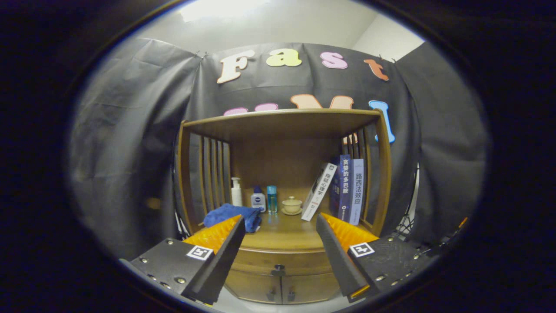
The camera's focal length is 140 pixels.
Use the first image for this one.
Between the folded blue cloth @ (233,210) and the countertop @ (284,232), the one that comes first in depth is the countertop.
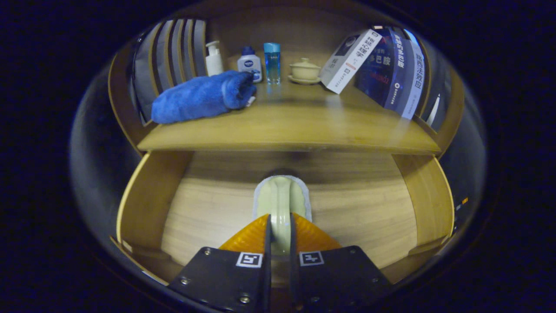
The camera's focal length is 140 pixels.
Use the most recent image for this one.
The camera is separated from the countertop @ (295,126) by 6 inches.
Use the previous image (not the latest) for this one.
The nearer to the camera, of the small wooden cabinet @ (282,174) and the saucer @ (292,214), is the saucer.
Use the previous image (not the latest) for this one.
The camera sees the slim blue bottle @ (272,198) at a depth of 22 inches.
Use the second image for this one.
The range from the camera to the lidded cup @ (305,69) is 10 inches.
